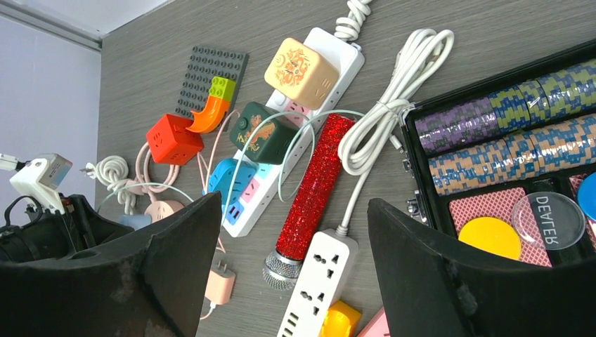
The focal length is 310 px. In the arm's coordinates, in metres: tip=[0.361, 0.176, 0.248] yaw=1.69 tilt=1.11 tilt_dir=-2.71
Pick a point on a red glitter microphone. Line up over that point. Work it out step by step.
Red glitter microphone: pixel (284, 260)
Spot straight below the gripper: (403, 209)
Error right in the image ≈ -0.135 m
Error up in the image ≈ -0.061 m
Image right, in the arm's axes = (cos(yaw), sin(yaw)) = (cos(1.69), sin(1.69)) = (-0.119, 0.993)
Image up, in the arm's axes = (-sin(yaw), cos(yaw)) = (-0.993, -0.119)
Move = error right * image right + error up * image up = -0.135 * (-0.119, 0.993) + (-0.061) * (-0.993, -0.119) = (0.077, -0.127) m
New position = tip + move = (0.361, 0.176) + (0.077, -0.127) = (0.438, 0.049) m
Distance to move = sqrt(0.077^2 + (-0.127)^2) = 0.149 m
Lined up before the move (within 0.02 m)? 0.149 >= 0.02, so no
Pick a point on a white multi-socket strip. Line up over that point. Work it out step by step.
White multi-socket strip: pixel (332, 253)
Spot straight below the gripper: (403, 209)
Error right in the image ≈ -0.077 m
Error up in the image ≈ -0.050 m
Image right, in the arm's axes = (cos(yaw), sin(yaw)) = (cos(1.69), sin(1.69)) = (-0.119, 0.993)
Image up, in the arm's axes = (-sin(yaw), cos(yaw)) = (-0.993, -0.119)
Move = error right * image right + error up * image up = -0.077 * (-0.119, 0.993) + (-0.050) * (-0.993, -0.119) = (0.059, -0.071) m
New position = tip + move = (0.361, 0.176) + (0.059, -0.071) = (0.420, 0.105) m
Distance to move = sqrt(0.059^2 + (-0.071)^2) = 0.092 m
Lined up before the move (within 0.02 m)? 0.092 >= 0.02, so no
